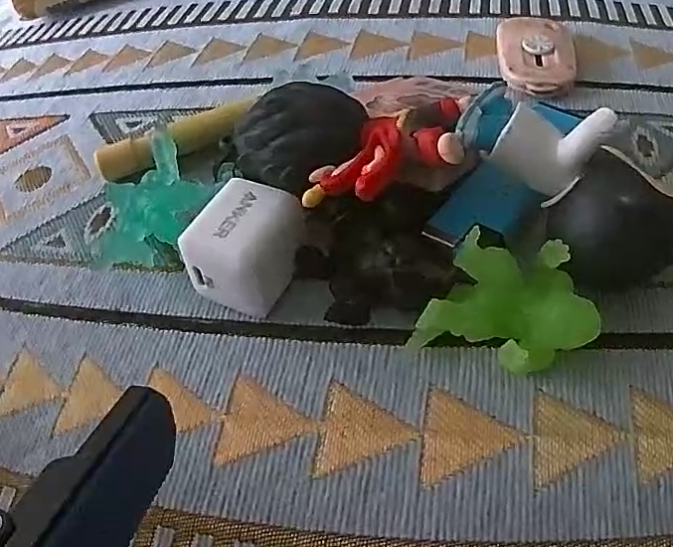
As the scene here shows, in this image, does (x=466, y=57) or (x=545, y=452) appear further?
(x=466, y=57)

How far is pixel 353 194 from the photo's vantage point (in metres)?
0.163

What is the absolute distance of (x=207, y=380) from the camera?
0.169 metres

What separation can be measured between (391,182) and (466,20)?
0.505ft

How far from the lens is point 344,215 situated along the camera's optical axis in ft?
0.549

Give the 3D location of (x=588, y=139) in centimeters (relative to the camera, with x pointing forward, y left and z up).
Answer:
(14.0, -6.2, 3.3)

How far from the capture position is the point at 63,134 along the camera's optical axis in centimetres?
25.8

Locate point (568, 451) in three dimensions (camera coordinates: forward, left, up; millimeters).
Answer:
(140, -56, -45)

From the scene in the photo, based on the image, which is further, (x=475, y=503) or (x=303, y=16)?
(x=303, y=16)

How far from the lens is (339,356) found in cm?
16.8

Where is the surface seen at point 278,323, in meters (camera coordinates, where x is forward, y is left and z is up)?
(0.178, 0.017, -0.015)

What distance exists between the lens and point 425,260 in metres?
0.164

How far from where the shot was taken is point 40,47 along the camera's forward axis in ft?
1.070

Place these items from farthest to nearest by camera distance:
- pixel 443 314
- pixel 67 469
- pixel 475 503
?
pixel 443 314 > pixel 475 503 > pixel 67 469

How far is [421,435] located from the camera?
0.150m

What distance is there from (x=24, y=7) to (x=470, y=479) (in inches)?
14.62

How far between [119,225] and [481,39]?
0.180 m

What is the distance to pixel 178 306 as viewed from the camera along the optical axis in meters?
0.187

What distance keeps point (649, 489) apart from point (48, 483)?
12.9cm

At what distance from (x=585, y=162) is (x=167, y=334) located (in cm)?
12.8

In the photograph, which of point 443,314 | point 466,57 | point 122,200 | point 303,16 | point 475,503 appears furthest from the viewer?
point 303,16

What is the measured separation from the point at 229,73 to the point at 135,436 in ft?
0.680

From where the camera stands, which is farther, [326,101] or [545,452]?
[326,101]
